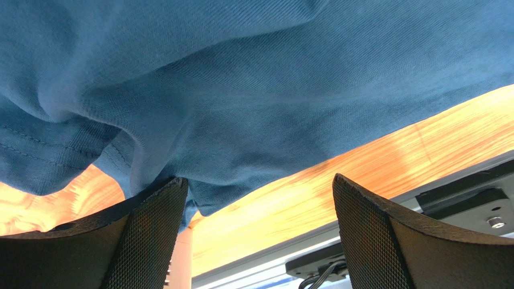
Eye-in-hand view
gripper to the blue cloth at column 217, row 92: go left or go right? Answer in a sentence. To grasp the blue cloth at column 217, row 92, the jaws have to slide left.
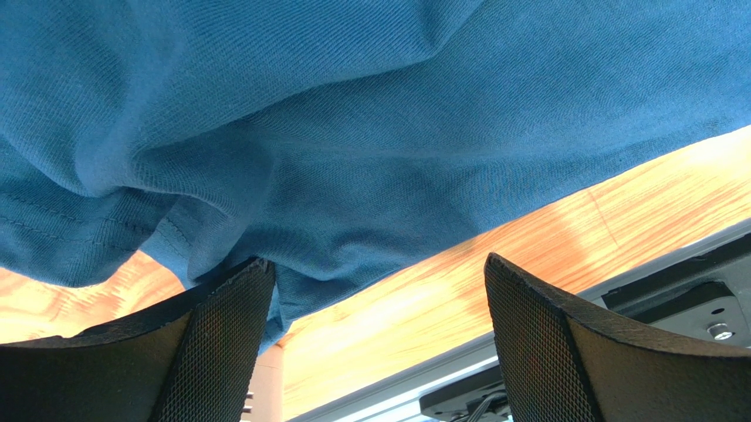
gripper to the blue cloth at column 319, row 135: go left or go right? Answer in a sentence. To grasp the blue cloth at column 319, row 135, the jaws have to slide left.
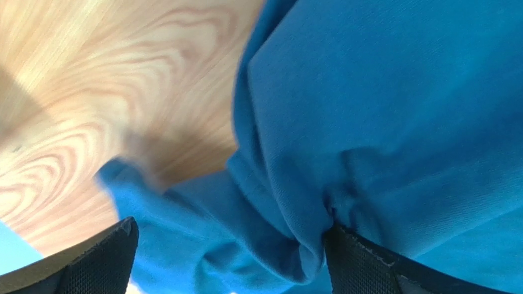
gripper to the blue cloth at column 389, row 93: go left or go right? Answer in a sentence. To grasp the blue cloth at column 389, row 93, the jaws have to slide right.
